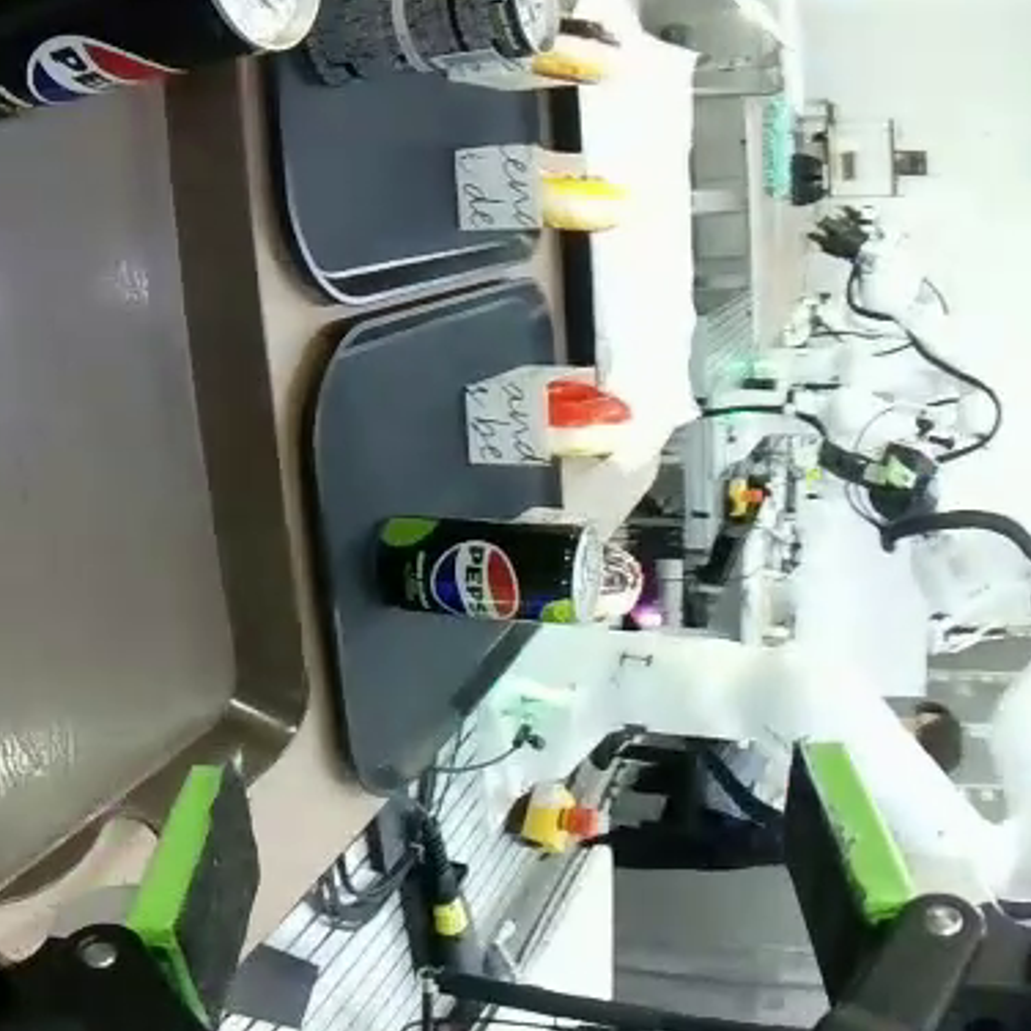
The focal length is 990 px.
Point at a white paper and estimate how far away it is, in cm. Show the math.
Position in the image: (497, 179)
Opposite edges: (456, 189), (541, 189)
Apparent size = 541 - 456 = 85 px
Physical size: about 5.4 cm
Distance from the camera = focal length * physical size / apparent size = 990 * 5.4 / 85 = 62.9 cm
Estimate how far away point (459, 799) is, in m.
1.018
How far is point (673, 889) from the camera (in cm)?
346.2
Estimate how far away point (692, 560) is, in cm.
280.2
